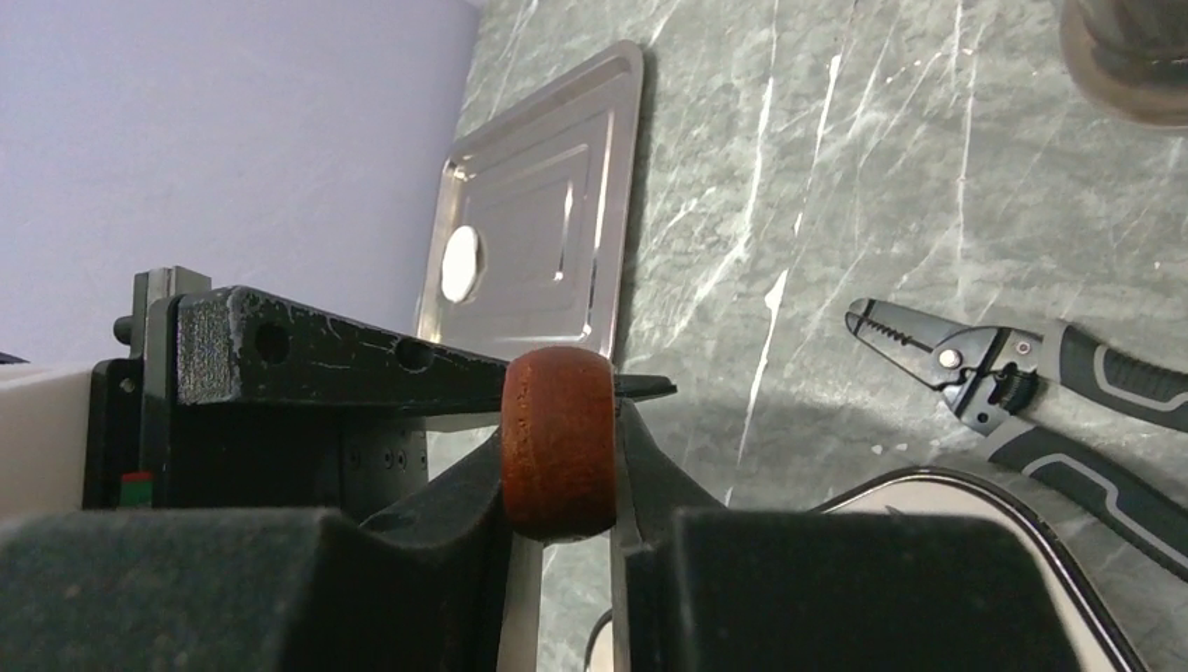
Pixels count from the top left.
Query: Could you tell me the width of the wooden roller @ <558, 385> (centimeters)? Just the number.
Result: 1.6
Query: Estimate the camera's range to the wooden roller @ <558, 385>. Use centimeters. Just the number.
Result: 8.6
